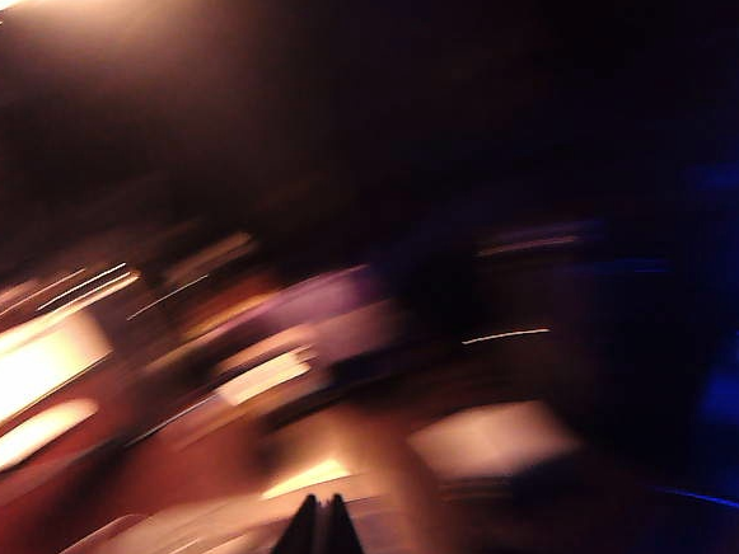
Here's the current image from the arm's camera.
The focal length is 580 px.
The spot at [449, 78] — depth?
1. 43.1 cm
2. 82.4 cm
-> 2. 82.4 cm
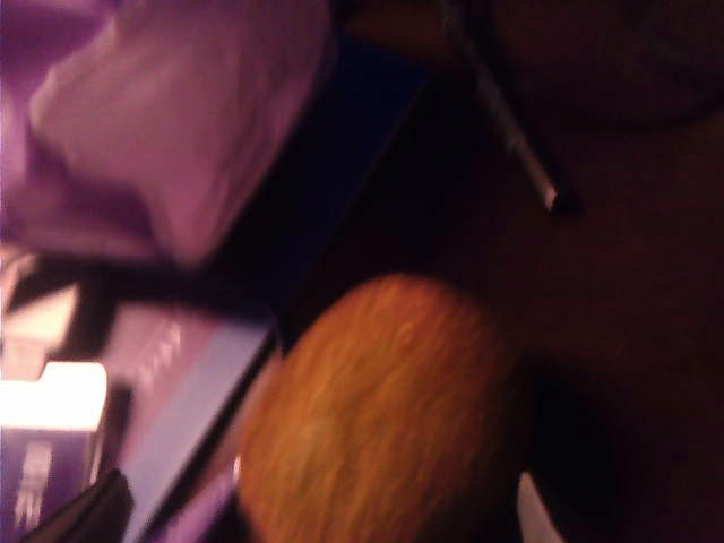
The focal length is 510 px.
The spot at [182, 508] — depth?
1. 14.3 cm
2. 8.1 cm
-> 1. 14.3 cm
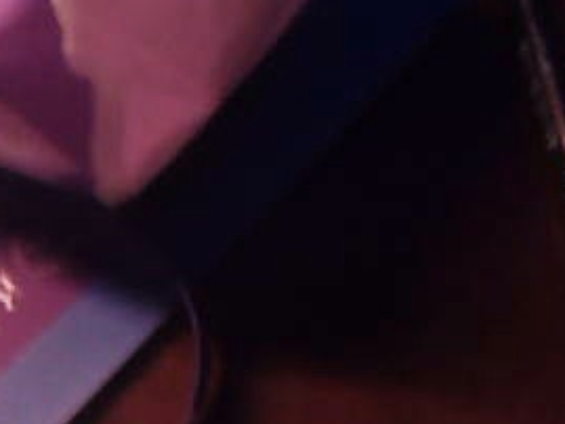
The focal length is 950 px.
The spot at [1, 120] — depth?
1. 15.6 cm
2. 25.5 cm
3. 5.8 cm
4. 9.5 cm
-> 1. 15.6 cm
